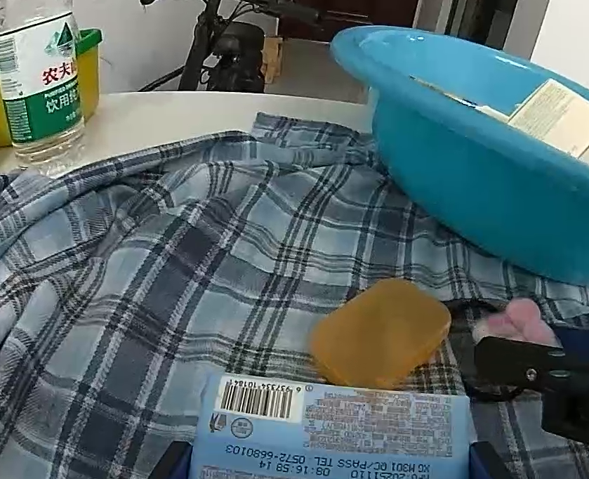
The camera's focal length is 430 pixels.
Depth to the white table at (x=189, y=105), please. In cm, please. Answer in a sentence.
The white table at (x=189, y=105) sits 42.2 centimetres from the camera.

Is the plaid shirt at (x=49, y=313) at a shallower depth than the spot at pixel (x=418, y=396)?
nope

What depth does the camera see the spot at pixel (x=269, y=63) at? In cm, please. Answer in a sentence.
From the lens, the spot at pixel (x=269, y=63) is about 265.9 centimetres away.

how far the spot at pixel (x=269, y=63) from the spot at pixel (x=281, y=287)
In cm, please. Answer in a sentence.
From the spot at pixel (x=269, y=63) to the spot at pixel (x=281, y=287) it is 271.6 centimetres.

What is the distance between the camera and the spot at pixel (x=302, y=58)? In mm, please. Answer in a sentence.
The z-distance from the camera to the spot at pixel (x=302, y=58) is 3304 millimetres.

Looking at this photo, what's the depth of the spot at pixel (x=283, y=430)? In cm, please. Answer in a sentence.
The distance from the camera to the spot at pixel (x=283, y=430) is 10.3 centimetres.

